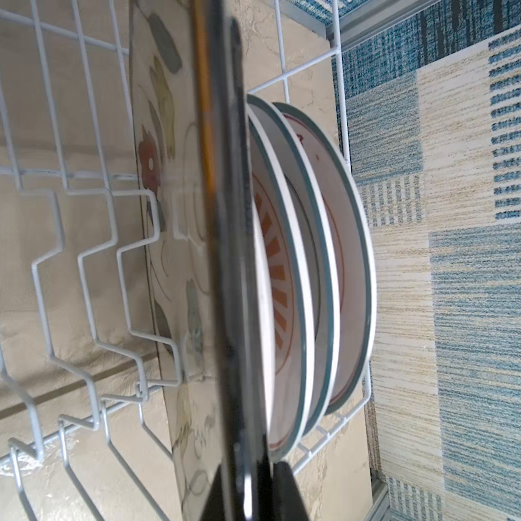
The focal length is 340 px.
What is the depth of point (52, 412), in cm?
22.3
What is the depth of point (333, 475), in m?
0.495
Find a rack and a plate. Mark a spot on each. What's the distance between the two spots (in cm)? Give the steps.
Rack: pixel (104, 403), depth ≈ 24.5 cm
Plate: pixel (364, 264), depth ≈ 16.3 cm
Difference across the image ≈ 18.7 cm
Depth difference = 24.5 − 16.3 = 8.2 cm
Straight-line distance = √(difference across the image² + depth difference²) = √(18.7² + 8.2²) = 20.4 cm
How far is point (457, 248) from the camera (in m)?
0.489
